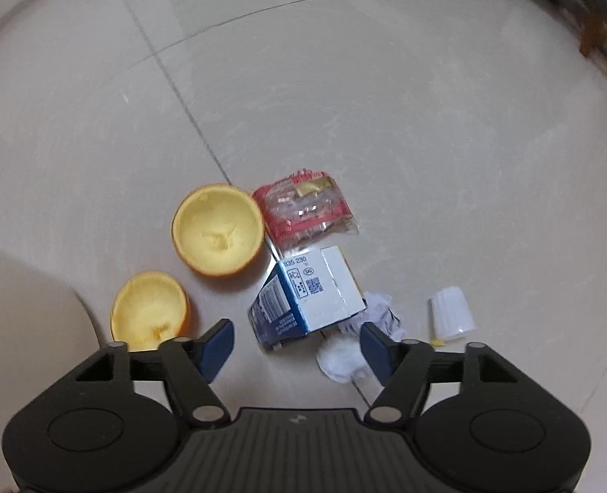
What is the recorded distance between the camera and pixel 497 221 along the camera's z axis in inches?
10.93

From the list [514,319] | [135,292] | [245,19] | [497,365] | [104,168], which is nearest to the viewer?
[497,365]

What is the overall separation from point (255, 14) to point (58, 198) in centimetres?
40.4

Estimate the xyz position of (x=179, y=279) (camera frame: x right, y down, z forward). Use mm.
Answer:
(-108, 29, 246)

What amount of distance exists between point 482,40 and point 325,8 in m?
0.313

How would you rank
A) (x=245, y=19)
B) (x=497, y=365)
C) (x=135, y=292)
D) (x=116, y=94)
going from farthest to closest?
(x=245, y=19) > (x=116, y=94) > (x=135, y=292) > (x=497, y=365)

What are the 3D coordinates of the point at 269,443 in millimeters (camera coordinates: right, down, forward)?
(-6, 37, 47)

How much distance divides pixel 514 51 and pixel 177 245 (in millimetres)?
703

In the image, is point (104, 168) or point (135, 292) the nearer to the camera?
point (135, 292)

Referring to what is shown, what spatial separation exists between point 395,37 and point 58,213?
1.735 ft

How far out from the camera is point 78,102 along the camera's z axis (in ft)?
1.042

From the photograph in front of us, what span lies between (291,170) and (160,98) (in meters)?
0.204

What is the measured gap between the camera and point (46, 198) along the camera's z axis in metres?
0.268

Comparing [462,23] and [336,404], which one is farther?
[462,23]

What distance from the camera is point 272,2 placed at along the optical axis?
1.295ft

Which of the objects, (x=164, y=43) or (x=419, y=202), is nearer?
(x=419, y=202)

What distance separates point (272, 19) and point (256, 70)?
0.473ft

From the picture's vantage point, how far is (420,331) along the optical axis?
0.241 metres

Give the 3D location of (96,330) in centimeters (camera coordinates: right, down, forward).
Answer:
(-19.3, 7.8, 22.5)

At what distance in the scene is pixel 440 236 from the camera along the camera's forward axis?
26.9 cm

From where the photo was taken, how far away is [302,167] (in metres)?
0.284

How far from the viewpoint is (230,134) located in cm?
29.5

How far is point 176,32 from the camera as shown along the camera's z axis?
1.196 feet
